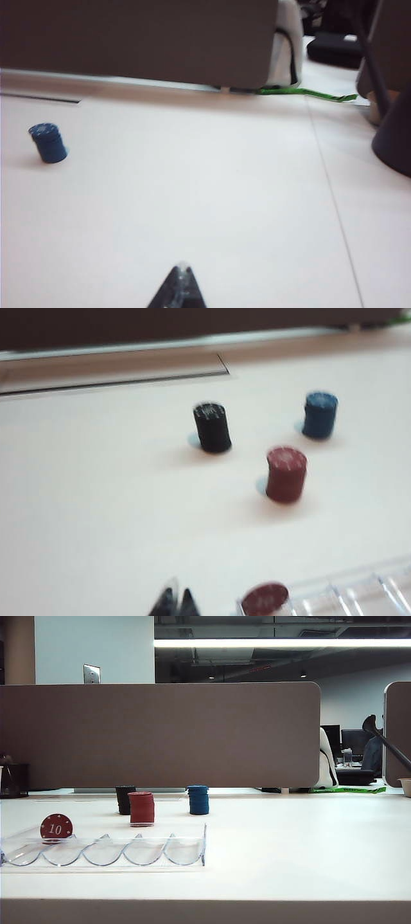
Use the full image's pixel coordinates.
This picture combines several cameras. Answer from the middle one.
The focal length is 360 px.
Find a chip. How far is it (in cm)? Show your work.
Location: (264, 599)
Edges: (243, 611), (286, 589)
Span in pixels = √((286 − 243)² + (611 − 589)²) = 48 px
Physical span ≈ 3.7 cm
Distance = focal length × physical span / span in pixels = 360 × 3.7 / 48 = 27.8 cm
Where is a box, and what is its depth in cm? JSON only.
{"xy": [396, 597], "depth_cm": 30.2}
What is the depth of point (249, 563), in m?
0.328
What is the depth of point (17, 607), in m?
0.297
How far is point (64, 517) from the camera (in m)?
0.373
